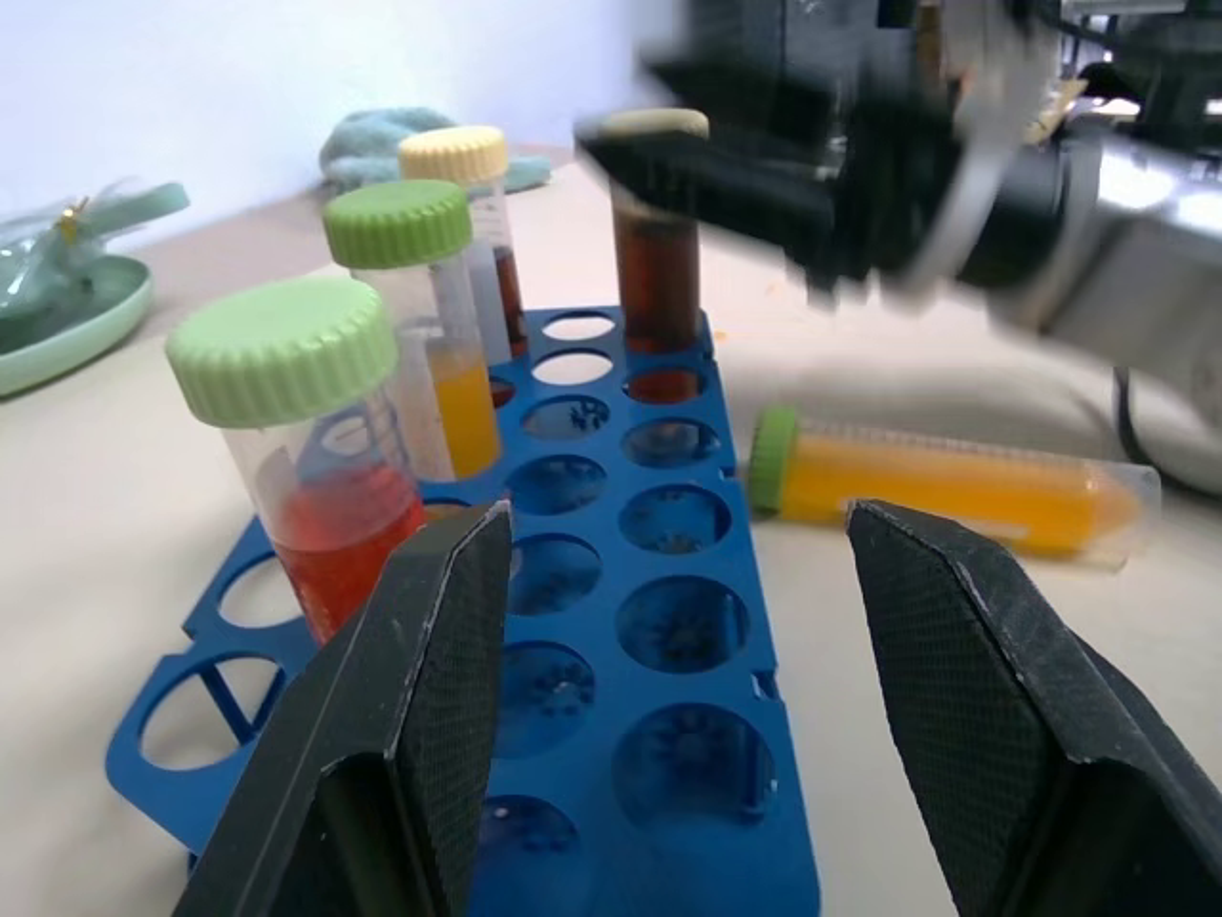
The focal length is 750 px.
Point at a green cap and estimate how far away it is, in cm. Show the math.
Location: (291, 352)
Endpoints: (180, 384), (388, 321)
Apparent size = √((388 − 180)² + (384 − 321)²) = 217 px
Physical size ≈ 3.3 cm
Distance = focal length × physical size ÷ apparent size = 750 × 3.3 ÷ 217 = 11.4 cm
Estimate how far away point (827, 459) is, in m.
0.237
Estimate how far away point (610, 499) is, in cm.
19.2
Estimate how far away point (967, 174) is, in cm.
19.9
